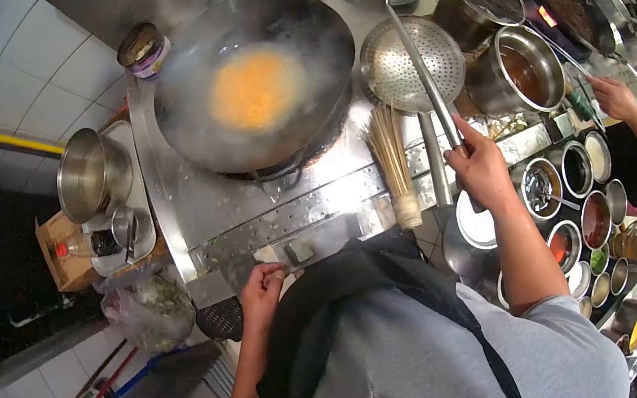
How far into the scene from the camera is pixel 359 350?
22.0 cm

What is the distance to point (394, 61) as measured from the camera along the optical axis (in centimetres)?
61.7

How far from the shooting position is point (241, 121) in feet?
1.91

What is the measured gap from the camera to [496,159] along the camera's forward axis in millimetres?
318

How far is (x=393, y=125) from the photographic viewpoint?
59.9 centimetres

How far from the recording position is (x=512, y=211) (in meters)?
0.30

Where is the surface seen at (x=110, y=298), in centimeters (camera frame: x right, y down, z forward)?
(-93.7, 41.1, 89.7)

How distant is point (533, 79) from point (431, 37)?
349 millimetres

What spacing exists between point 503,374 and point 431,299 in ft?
0.39

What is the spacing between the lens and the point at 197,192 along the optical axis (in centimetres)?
69.1

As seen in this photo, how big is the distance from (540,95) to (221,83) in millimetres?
881

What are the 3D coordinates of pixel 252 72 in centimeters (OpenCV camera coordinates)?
(-16.0, -29.4, 58.3)

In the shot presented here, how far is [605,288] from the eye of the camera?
480 millimetres

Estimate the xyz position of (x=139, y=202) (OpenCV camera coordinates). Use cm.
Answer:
(-53.7, 0.4, 69.7)

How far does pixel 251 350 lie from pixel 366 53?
0.66 m

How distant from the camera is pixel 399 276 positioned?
303 millimetres
